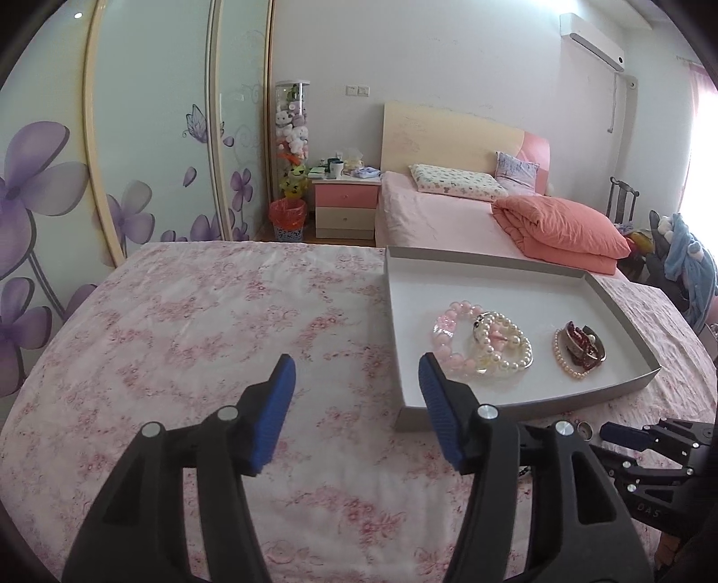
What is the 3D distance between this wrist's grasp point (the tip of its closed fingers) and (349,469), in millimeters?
79

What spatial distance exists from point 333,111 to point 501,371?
2.114 metres

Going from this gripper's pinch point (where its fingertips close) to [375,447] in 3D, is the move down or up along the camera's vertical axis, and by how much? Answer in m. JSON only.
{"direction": "down", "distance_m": 0.068}

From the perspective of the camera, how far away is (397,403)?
0.168 meters

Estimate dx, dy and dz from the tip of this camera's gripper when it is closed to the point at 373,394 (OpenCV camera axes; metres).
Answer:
(0.012, 0.041, 0.067)

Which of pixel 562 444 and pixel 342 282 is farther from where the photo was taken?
pixel 342 282

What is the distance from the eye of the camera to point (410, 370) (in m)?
0.214

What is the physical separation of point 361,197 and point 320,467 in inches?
71.48

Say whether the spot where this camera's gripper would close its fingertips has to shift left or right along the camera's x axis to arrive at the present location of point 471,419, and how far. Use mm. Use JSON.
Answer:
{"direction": "right", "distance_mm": 34}

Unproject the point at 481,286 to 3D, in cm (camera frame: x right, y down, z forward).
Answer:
(15.1, -0.7, 31.4)

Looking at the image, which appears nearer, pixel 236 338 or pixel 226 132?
pixel 236 338

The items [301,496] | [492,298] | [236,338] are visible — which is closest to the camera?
[301,496]

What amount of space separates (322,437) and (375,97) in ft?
7.104

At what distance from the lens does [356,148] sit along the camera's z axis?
191.4 cm

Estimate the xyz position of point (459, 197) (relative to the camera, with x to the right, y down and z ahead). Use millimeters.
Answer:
(648, -613, 1609)

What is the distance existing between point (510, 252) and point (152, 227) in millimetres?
1478

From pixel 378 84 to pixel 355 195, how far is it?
91.8 centimetres

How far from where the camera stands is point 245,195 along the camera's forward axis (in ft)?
5.280

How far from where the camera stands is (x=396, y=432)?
171 mm

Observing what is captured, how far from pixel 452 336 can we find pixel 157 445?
0.233 metres

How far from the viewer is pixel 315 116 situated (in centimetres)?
176.0

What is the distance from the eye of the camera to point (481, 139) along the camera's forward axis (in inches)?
68.97

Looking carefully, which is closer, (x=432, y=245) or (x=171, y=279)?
(x=171, y=279)

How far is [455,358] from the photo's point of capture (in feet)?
0.697

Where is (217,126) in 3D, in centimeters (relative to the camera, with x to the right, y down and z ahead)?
(-69.7, -82.7, 105.9)

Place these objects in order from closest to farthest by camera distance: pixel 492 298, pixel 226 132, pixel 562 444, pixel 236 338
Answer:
1. pixel 562 444
2. pixel 236 338
3. pixel 492 298
4. pixel 226 132

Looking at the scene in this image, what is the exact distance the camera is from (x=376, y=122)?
1.790 meters
